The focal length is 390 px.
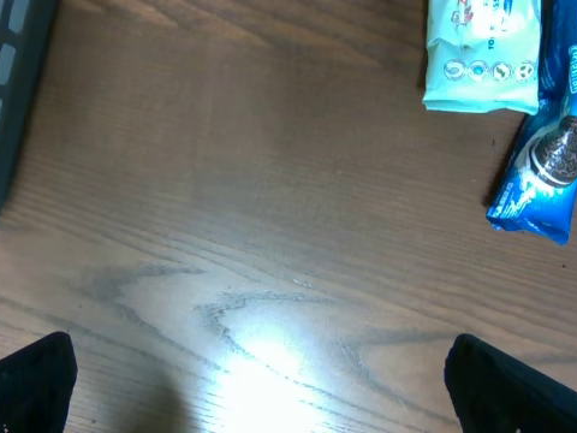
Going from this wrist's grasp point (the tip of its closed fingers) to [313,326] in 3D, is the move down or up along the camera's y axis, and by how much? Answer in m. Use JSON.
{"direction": "down", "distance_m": 0.053}

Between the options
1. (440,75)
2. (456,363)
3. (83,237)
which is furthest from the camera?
(83,237)

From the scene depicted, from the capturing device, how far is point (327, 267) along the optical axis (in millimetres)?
311

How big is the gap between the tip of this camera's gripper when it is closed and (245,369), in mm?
236

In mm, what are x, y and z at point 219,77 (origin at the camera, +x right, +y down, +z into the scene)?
(-54, -108, 300)

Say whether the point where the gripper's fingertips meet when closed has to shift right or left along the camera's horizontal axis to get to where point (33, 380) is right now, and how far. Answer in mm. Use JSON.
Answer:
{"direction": "left", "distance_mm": 46}

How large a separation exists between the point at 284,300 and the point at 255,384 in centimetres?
7.3

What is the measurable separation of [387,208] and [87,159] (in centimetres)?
24.0

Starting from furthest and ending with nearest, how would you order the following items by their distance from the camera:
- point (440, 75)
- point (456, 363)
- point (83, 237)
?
point (83, 237) → point (440, 75) → point (456, 363)

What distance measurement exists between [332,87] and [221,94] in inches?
3.37

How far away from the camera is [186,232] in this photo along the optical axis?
11.98 inches

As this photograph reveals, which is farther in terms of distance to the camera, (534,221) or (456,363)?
(534,221)

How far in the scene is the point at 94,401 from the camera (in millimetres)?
308

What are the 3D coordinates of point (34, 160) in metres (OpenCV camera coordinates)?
(-0.204, -0.045, 0.295)

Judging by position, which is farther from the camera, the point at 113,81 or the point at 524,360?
the point at 524,360

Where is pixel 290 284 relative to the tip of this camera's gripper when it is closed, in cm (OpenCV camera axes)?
(1.0, 2.0, 21.5)

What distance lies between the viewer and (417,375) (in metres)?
0.318

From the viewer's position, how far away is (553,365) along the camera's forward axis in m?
0.322

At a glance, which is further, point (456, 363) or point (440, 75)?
point (440, 75)

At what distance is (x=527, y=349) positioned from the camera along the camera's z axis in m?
0.320

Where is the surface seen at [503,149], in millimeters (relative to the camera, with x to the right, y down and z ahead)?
(164, -51, 312)

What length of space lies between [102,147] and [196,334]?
167 mm

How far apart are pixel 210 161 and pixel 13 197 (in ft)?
0.535

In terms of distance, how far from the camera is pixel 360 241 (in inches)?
12.24

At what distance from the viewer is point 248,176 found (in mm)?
305

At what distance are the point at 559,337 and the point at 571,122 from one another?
16.8 centimetres

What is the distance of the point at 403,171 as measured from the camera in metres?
0.310
